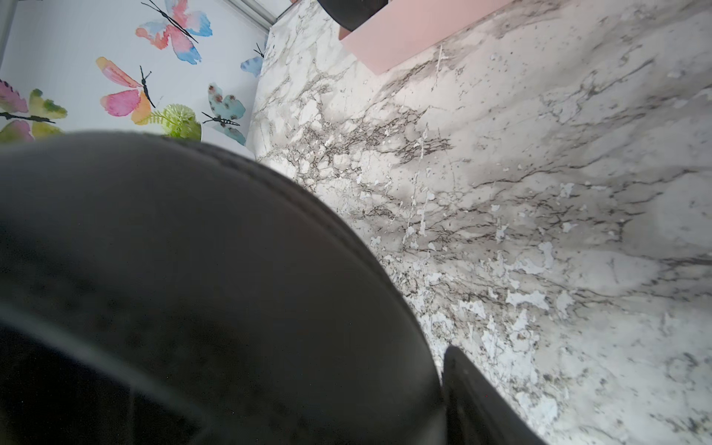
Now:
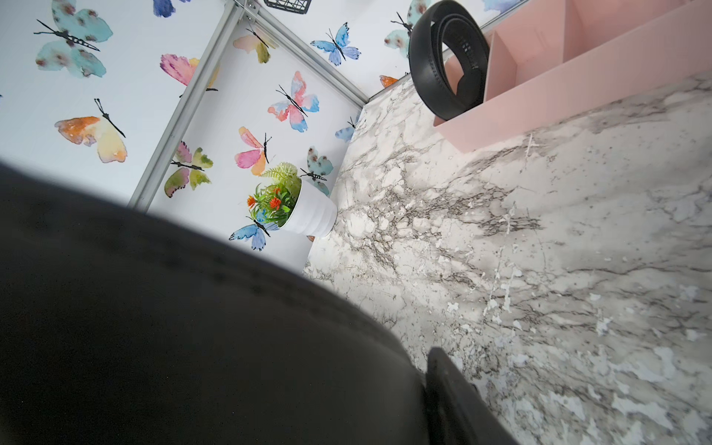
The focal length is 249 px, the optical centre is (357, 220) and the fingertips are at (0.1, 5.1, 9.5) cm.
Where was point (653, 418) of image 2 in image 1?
[535, 303]
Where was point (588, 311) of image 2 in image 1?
[489, 222]
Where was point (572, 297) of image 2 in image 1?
[477, 212]
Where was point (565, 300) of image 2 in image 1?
[471, 215]
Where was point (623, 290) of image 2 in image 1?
[517, 197]
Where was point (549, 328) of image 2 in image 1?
[458, 243]
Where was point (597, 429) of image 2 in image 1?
[495, 323]
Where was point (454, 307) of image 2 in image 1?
[377, 241]
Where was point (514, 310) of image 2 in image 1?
[429, 233]
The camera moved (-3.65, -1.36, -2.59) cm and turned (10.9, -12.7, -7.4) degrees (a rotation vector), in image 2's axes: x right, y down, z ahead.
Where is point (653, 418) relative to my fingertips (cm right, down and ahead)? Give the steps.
In image 1: (535, 303)
Lens distortion: small
Corrected for the turn = (535, 303) rotated by (-10.9, 12.7, 7.4) degrees = (644, 424)
Shift in x = 644 - 653 = -9 px, too small to triangulate
Depth by eye ≈ 16.3 cm
Right of the camera ≈ 19.4 cm
Down from the camera ≈ 12.1 cm
From the fingertips = (right, down, depth) - fingertips = (19.4, 12.1, 16.3) - (0.1, 5.1, 9.5) = (19.3, 7.0, 6.8) cm
Would closing now pinch that exact spot? no
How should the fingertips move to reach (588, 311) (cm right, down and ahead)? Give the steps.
In image 1: (489, 222)
Lens distortion: small
Corrected for the turn = (489, 222) rotated by (-10.9, 12.7, 7.4) degrees = (571, 299)
Shift in x = 571 - 588 = -17 px
Pixels from centre = 571 - 357 = 214 px
Depth = (focal length · move right - pixels from centre · move ahead) / shift = (249 · (-3.65) - 214 · (-2.59)) / (-17) = (-908.85 - (-554.26)) / (-17) = -354.59 / (-17) = 20.9 cm
Right of the camera ≈ 19.4 cm
Down from the camera ≈ 7.1 cm
From the fingertips = (right, down, depth) - fingertips = (19.4, 7.1, 20.9) - (0.1, 5.1, 9.5) = (19.3, 2.0, 11.4) cm
Would closing now pinch that exact spot? no
